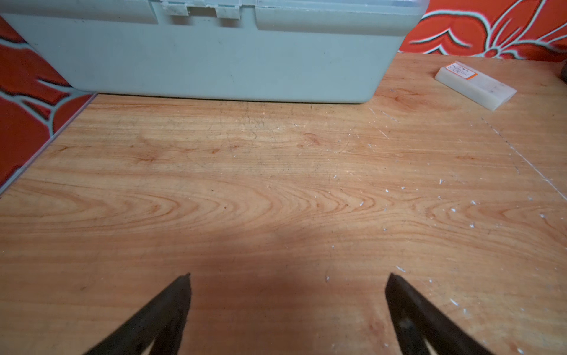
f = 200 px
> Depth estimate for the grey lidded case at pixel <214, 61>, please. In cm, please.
21.4
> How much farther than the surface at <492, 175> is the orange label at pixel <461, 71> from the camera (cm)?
10.0
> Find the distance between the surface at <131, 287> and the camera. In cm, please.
14.1
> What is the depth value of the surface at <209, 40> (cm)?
19.8
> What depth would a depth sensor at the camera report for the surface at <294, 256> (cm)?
15.9
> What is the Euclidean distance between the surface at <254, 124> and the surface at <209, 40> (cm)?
9.1
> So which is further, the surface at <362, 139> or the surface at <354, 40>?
surface at <362, 139>
